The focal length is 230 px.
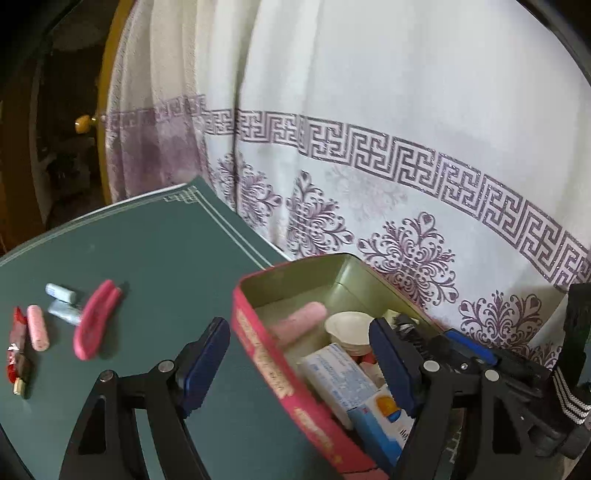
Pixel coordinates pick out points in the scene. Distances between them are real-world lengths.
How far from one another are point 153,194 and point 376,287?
0.52 m

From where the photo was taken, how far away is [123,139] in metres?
0.39

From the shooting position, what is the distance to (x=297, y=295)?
0.973ft

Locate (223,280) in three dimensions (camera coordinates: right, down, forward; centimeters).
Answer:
(-10.4, 2.8, 30.1)

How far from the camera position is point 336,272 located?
320mm

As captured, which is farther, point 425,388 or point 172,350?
point 172,350

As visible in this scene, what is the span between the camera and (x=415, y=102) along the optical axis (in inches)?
6.50

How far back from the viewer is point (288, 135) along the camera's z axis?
0.29 meters

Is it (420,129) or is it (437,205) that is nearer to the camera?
(420,129)

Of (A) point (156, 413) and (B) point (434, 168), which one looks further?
(B) point (434, 168)

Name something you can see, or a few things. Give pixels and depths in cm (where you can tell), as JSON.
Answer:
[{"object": "pink roll", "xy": [299, 321], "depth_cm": 23.5}, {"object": "red metal tin", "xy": [266, 366], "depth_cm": 18.2}, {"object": "worktop", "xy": [155, 259], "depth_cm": 30.3}, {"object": "white cup", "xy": [349, 327], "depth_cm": 24.0}, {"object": "pink clip", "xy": [96, 321]}]

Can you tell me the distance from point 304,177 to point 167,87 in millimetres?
435

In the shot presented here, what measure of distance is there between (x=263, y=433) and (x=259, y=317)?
13.0 centimetres

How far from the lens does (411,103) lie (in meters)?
0.17

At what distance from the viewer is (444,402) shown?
4.9cm

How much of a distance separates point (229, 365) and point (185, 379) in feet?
0.53

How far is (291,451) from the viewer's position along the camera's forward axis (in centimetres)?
14.7

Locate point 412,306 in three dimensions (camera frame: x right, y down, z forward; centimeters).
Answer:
(14.1, 5.8, 25.2)
